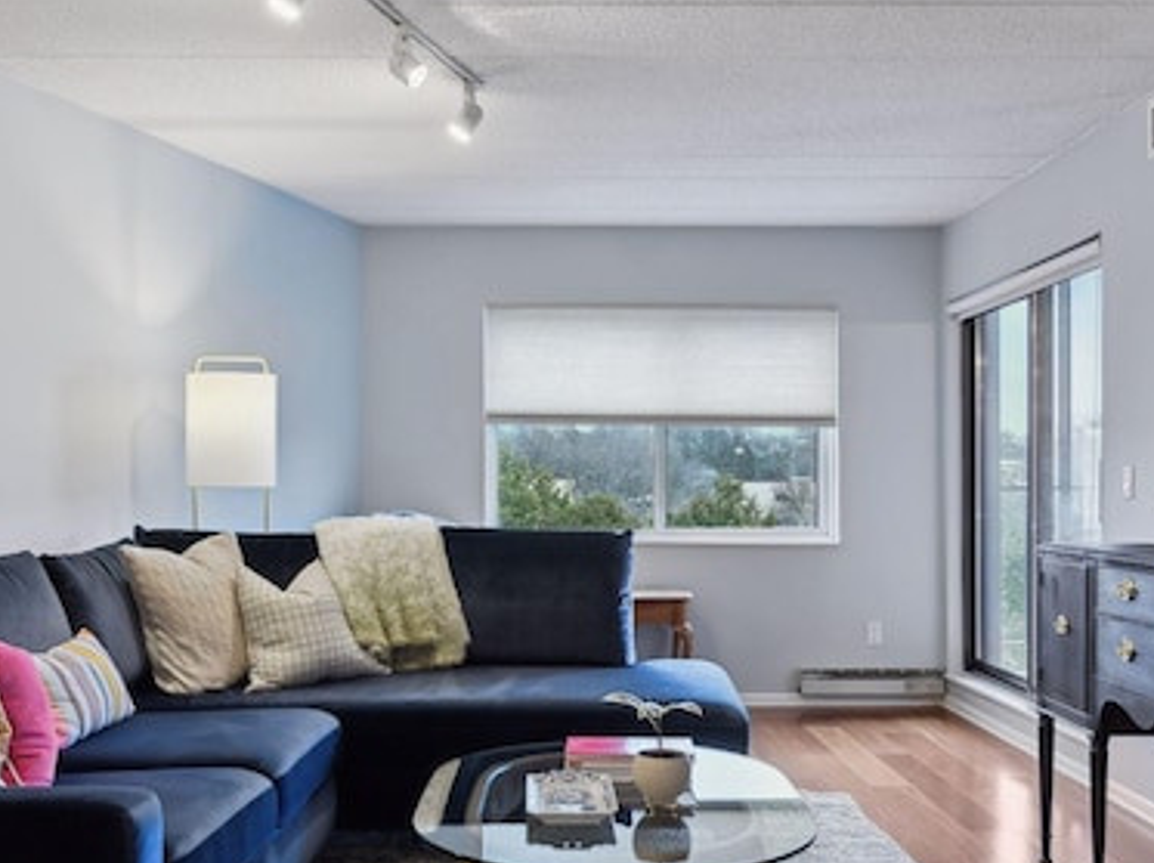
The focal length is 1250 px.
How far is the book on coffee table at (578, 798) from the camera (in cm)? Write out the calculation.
Edges: (525, 795), (617, 795)
Real size ≈ 19.7 cm
Apparent size = 617 − 525 = 92 px
Distance = focal length × real size / apparent size = 1250 × 19.7 / 92 = 267.7 cm
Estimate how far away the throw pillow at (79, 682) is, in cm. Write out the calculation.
Edges: (59, 644), (102, 730)
Real size ≈ 24.0 cm
Apparent size = √((102 − 59)² + (730 − 644)²) = 96 px
Distance = focal length × real size / apparent size = 1250 × 24.0 / 96 = 312.5 cm
